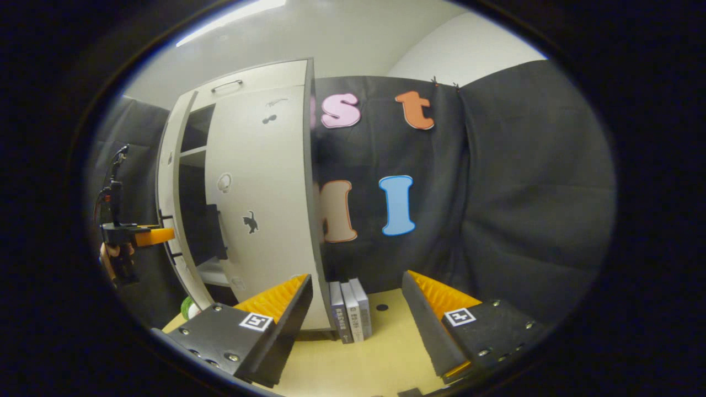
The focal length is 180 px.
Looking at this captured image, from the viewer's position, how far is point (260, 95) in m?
0.354

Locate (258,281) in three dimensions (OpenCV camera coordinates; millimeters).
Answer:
(-263, 244, 388)

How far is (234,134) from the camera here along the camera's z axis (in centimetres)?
35.2

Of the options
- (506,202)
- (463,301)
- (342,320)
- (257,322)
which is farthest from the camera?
(506,202)

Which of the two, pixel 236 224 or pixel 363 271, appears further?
pixel 363 271

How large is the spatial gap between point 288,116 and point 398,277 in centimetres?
94.4

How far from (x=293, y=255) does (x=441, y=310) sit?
0.379m

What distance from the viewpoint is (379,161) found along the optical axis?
800 mm

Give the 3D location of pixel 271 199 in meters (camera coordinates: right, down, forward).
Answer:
(-0.193, -0.009, 0.377)

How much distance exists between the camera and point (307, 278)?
0.138 meters

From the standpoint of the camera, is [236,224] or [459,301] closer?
[459,301]

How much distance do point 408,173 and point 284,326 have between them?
82.1cm

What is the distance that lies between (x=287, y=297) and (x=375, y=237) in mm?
752

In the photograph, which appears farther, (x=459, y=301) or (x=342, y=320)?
(x=342, y=320)

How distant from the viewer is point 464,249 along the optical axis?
2.669ft

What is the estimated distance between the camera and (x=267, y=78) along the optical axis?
0.358 metres

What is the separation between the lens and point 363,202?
81.3 cm

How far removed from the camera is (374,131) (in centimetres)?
79.5

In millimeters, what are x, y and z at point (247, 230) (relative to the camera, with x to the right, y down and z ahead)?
(-263, 76, 373)

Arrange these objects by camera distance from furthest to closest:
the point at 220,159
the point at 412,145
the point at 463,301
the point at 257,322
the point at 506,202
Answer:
the point at 412,145 → the point at 506,202 → the point at 220,159 → the point at 463,301 → the point at 257,322

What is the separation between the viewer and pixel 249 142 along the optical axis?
35.9 centimetres

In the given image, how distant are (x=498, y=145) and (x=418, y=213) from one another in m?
0.582

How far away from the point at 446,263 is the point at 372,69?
2908mm
